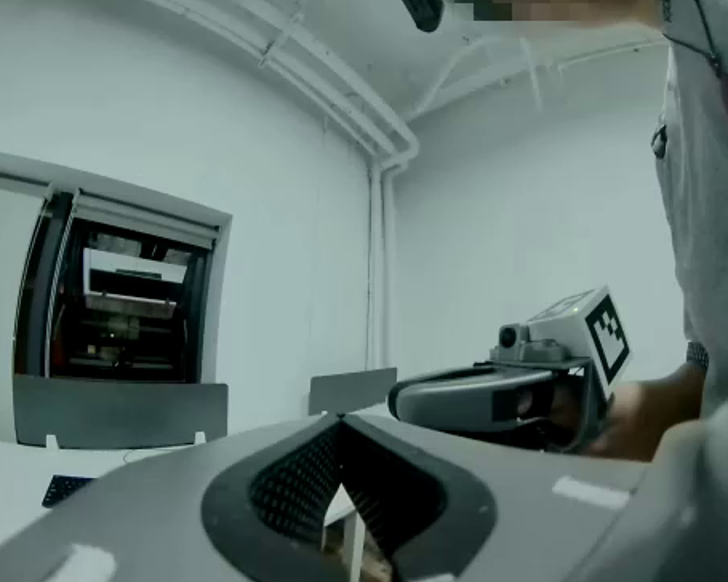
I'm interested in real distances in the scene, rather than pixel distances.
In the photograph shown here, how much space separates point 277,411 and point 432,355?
3.754 ft

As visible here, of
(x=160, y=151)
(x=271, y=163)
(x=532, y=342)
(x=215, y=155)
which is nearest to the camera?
(x=532, y=342)

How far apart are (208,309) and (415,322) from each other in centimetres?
142.5

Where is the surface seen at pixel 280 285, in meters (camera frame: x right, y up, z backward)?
(-0.442, 0.032, -1.239)

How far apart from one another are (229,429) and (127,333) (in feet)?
3.449

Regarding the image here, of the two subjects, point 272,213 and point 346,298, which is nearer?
point 272,213

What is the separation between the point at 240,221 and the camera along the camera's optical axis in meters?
1.084

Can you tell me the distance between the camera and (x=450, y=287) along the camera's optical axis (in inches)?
68.78

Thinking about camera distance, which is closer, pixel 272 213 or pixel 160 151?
pixel 160 151

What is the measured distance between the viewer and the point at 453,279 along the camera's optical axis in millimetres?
1740

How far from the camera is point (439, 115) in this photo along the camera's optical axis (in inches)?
79.67

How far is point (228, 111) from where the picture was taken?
1.060 metres

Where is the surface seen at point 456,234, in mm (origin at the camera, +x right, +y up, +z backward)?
(705, 431, -1773)

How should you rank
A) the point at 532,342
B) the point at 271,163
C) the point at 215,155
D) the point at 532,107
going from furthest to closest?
the point at 532,107 > the point at 271,163 > the point at 215,155 > the point at 532,342

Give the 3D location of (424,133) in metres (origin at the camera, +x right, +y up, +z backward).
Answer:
(0.602, 1.514, -2.089)

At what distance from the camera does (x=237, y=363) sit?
3.230 feet

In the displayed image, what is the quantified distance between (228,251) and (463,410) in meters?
1.152

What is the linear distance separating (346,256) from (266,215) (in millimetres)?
655

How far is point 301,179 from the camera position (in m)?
1.448

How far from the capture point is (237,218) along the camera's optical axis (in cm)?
107.1

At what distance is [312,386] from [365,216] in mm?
1380

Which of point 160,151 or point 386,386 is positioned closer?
point 160,151

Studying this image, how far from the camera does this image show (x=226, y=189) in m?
1.035
